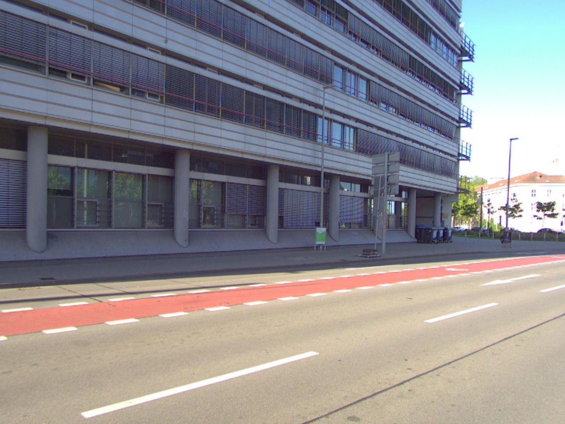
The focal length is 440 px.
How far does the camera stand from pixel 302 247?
24.4 metres

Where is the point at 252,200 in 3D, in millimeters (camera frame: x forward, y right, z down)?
(22337, -1543, -543)

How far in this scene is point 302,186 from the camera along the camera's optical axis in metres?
25.6

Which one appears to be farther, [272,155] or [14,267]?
[272,155]

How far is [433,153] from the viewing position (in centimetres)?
3865

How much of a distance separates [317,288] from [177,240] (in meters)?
8.59

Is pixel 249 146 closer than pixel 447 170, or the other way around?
pixel 249 146

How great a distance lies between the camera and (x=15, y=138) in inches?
535

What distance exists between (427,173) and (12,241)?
31607 millimetres

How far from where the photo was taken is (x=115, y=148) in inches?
647

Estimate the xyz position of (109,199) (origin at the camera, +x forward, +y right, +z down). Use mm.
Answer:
(16241, -6578, -480)

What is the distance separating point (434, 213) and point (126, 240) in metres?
38.3

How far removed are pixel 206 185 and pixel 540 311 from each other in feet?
48.0

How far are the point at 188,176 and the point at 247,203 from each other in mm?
4441

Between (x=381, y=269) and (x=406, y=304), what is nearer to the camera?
(x=406, y=304)

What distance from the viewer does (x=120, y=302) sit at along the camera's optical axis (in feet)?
27.9

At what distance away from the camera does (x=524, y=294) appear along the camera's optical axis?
425 inches

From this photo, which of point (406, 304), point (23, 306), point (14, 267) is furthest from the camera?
point (14, 267)

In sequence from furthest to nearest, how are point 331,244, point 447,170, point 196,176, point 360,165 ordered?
point 447,170 → point 360,165 → point 331,244 → point 196,176

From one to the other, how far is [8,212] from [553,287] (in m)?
15.8

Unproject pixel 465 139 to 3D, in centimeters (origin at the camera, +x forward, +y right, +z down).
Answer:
(4532, 1746, -666)

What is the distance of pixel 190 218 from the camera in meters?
19.4

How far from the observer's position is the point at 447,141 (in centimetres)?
4080
